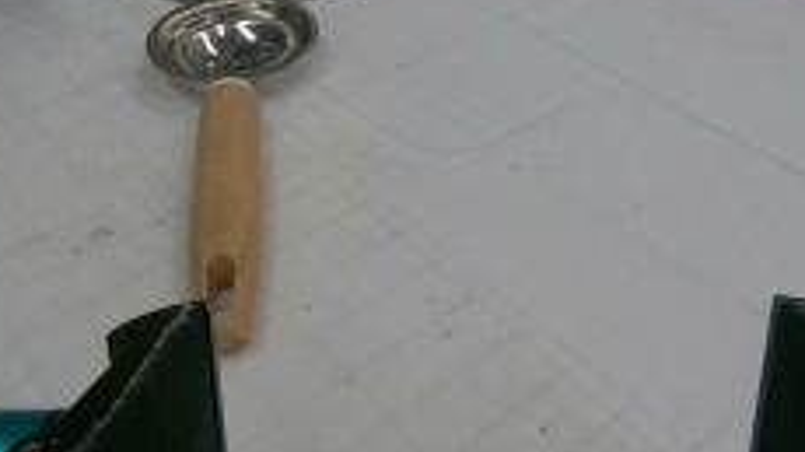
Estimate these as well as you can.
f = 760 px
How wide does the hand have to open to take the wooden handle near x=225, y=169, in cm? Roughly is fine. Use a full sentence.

For the wooden handle near x=225, y=169, the width is 2cm.

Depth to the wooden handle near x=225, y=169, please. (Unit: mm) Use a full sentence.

The wooden handle near x=225, y=169 is at a depth of 258mm.

